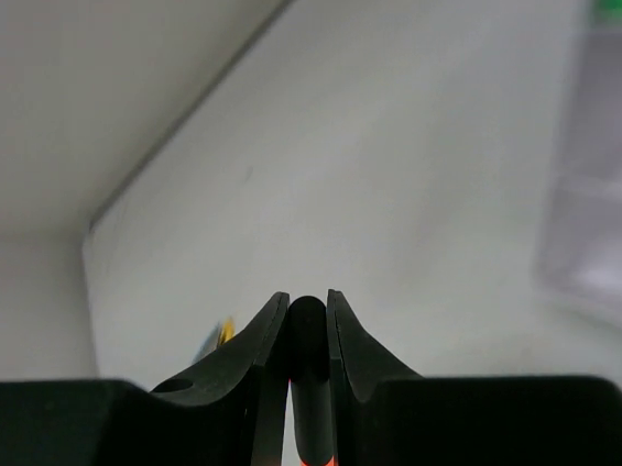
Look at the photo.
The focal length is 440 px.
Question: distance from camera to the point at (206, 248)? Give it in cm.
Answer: 51.3 centimeters

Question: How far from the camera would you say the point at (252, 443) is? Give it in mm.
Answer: 67 millimeters

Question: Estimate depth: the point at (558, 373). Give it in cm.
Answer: 24.0 centimeters

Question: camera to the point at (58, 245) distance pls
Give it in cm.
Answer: 83.1 centimeters

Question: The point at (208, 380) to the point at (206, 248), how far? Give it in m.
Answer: 0.450 meters

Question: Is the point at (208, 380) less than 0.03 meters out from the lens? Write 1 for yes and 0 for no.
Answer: 0

